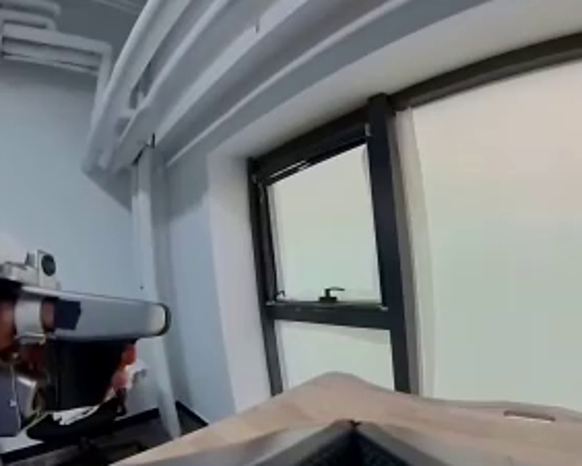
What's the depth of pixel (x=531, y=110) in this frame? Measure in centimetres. 80.9 centimetres
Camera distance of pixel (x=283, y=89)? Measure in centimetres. 122.4 centimetres
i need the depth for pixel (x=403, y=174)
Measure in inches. 45.6 inches
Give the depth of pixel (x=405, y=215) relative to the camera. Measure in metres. 1.134 metres
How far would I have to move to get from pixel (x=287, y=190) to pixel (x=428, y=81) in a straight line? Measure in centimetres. 90.0 centimetres
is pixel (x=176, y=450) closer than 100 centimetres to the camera yes
